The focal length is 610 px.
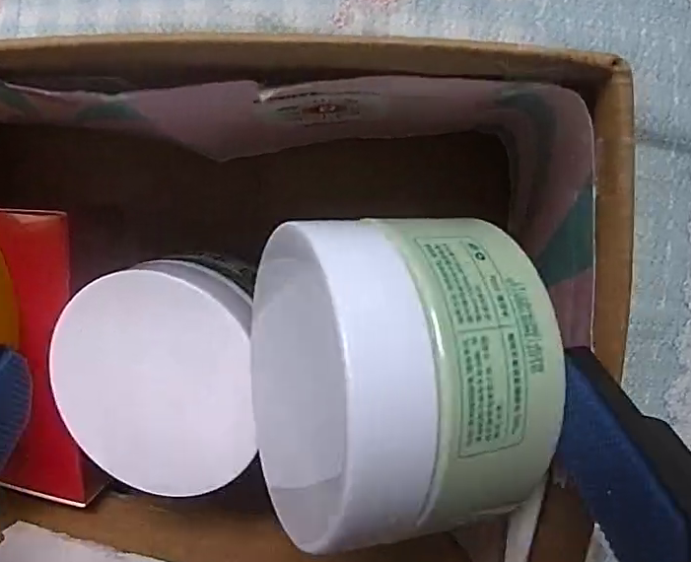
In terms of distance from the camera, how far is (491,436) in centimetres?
9.9

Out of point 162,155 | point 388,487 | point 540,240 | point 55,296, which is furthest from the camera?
point 162,155

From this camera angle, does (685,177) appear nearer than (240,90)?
No

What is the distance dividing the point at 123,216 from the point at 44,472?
97mm

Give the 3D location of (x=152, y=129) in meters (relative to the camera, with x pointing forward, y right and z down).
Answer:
(0.165, -0.056, -0.043)

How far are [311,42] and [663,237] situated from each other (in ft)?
0.514

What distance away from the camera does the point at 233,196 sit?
0.199 m

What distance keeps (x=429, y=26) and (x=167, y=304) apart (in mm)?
121

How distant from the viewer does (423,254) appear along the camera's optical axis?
107 millimetres

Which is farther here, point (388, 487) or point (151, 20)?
point (151, 20)

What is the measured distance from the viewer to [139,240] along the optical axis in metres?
0.204

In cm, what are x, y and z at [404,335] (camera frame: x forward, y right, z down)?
(9.8, 1.0, 0.9)

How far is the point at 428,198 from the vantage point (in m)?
0.194

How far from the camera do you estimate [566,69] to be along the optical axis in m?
0.098

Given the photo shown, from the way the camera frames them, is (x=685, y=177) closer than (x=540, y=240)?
No

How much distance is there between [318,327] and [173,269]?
0.067 meters

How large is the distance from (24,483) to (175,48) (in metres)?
0.169

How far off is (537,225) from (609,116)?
54mm

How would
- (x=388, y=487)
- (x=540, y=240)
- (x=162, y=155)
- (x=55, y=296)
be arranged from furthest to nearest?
(x=162, y=155) > (x=55, y=296) > (x=540, y=240) > (x=388, y=487)

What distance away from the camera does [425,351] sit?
9.8cm

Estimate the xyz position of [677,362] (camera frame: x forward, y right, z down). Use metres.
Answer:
(0.203, 0.125, 0.035)

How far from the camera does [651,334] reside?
0.202 m

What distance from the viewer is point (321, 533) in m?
0.108
